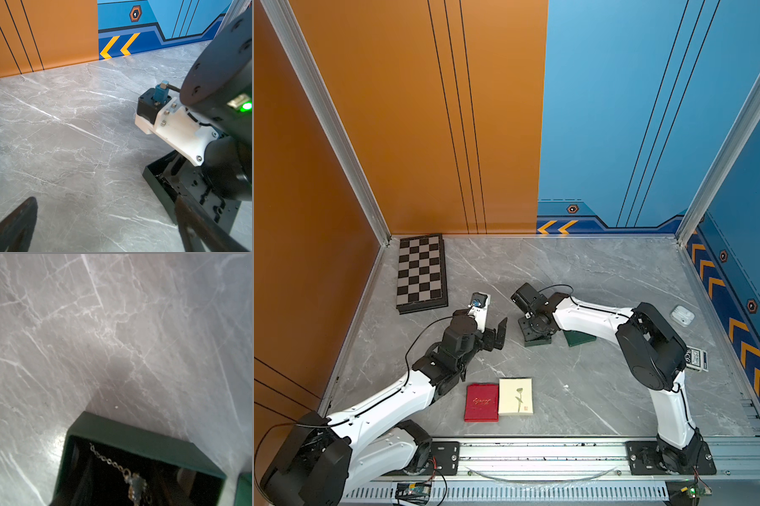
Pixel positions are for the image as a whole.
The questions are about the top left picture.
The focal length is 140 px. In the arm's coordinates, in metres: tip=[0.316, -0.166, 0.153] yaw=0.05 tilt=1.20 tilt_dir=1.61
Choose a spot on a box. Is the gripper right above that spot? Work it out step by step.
Box: at (156, 181)
Spot straight below the gripper: (103, 233)
Error right in the image ~ 0.080 m
Error up in the image ~ 0.056 m
Image right, in the arm's axes = (cos(yaw), sin(yaw)) = (cos(0.05), sin(0.05)) = (0.999, 0.050)
Image up, in the arm's axes = (-sin(yaw), cos(yaw)) = (-0.050, 0.999)
Move = error right * image right + error up * image up = 0.080 * (0.999, 0.050) + 0.056 * (-0.050, 0.999) = (0.077, 0.060) m
Goal = tip + move = (0.316, -0.166) + (0.077, 0.060) = (0.393, -0.106) m
Length of the move = sqrt(0.077**2 + 0.060**2) = 0.098 m
Lined up (within 0.02 m)? 0.098 >= 0.02, so no
